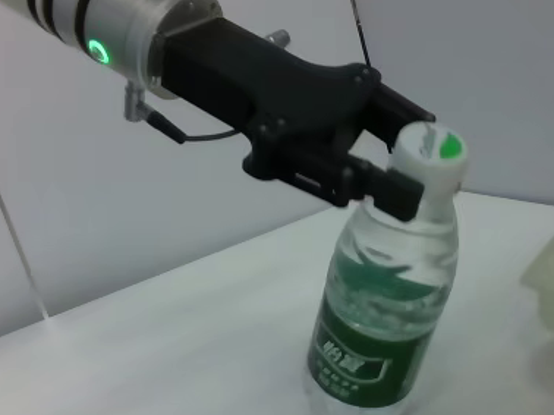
### Camera distance of the bottle @ (381, 317)? Reply in plain English.
The bottle @ (381, 317) appears at a camera distance of 429 millimeters.

### Compare the spot at pixel (329, 214) with the spot at pixel (553, 184): which one is closer to the camera? Reply in plain English.
Comparing the spot at pixel (329, 214) with the spot at pixel (553, 184), the nearer to the camera is the spot at pixel (553, 184).

### Along the viewing direction, how far away is the spot at pixel (170, 198)? Reply in plain English.
The estimated depth of the spot at pixel (170, 198) from the camera is 917 millimeters.

### distance camera the spot at pixel (459, 119)
Reply in plain English.
The spot at pixel (459, 119) sits 859 millimeters from the camera.

### Work out how far the spot at pixel (150, 283) is from the camera's viewpoint. Reply in plain English.
The depth of the spot at pixel (150, 283) is 882 millimeters.

### At what distance from the camera does the spot at pixel (166, 211) appear? Reply in plain English.
The distance from the camera to the spot at pixel (166, 211) is 917 millimeters.

